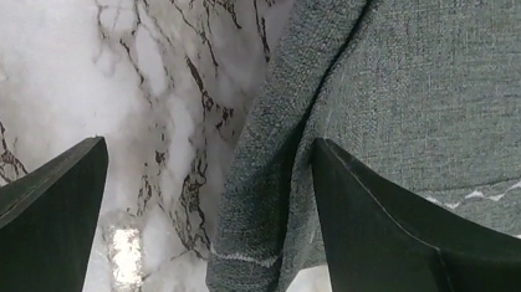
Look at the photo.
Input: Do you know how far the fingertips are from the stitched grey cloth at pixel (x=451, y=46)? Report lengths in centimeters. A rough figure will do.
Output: 11
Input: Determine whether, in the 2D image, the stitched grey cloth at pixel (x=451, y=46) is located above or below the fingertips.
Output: above
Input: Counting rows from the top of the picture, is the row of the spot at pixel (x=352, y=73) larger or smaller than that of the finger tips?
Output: smaller
